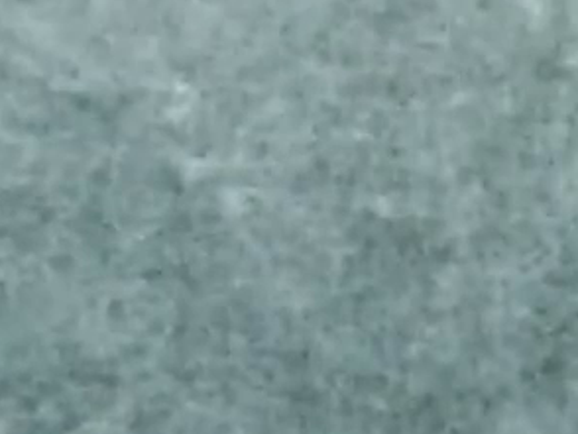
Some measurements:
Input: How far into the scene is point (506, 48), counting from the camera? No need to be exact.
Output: Around 15 cm
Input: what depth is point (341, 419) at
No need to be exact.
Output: Around 13 cm
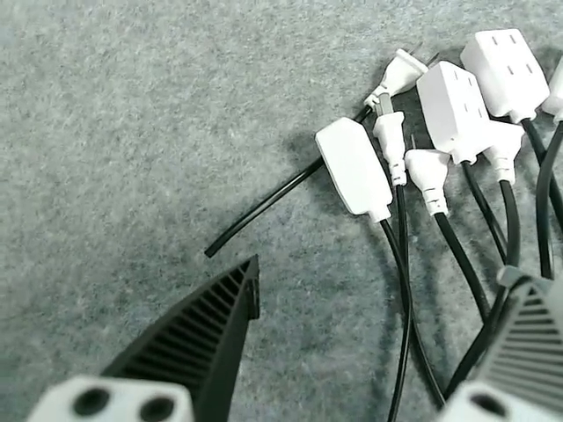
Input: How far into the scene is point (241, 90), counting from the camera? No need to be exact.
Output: Around 26 cm
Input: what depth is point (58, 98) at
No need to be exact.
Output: Around 28 cm
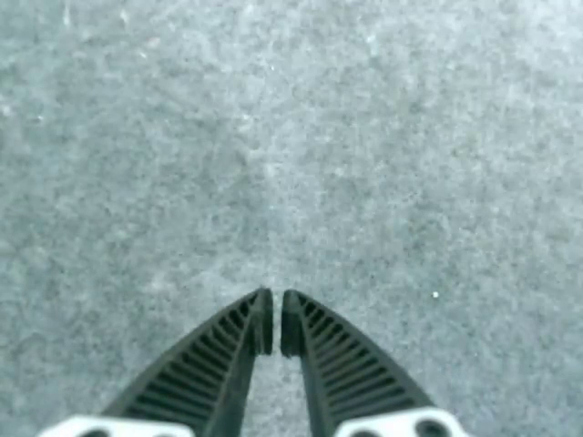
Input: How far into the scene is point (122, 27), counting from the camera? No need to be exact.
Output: Around 14 cm
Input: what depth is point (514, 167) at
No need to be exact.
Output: Around 15 cm
